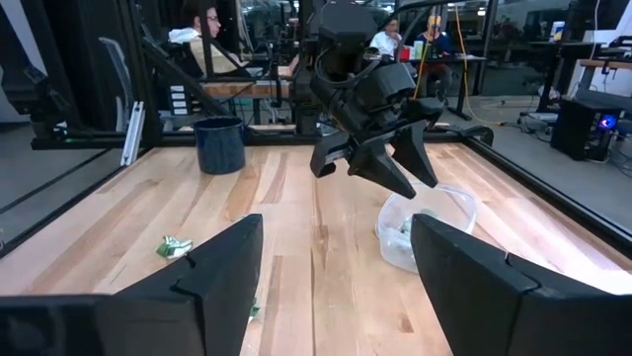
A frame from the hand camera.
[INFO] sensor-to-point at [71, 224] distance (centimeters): 44.0
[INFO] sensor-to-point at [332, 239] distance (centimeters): 40.7
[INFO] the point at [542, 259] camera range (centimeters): 36.6
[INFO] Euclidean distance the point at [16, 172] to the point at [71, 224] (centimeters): 295.5
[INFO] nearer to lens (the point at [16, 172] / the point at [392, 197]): point at [392, 197]
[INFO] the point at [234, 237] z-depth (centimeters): 8.4
